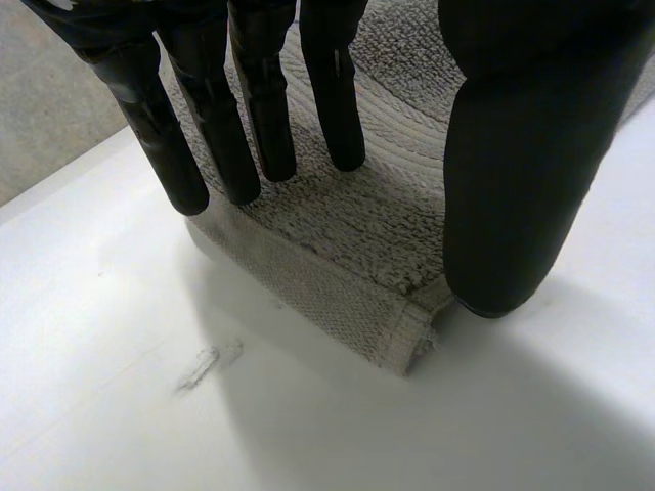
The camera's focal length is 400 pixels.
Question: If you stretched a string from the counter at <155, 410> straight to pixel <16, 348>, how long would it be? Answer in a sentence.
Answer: I'd say 123 mm.

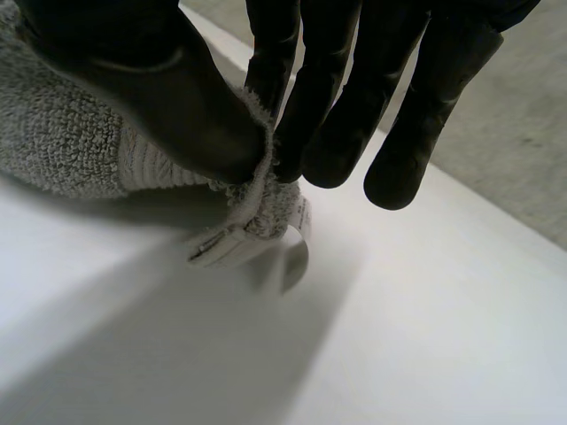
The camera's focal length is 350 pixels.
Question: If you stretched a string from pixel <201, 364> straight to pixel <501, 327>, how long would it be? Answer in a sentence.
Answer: I'd say 230 mm.

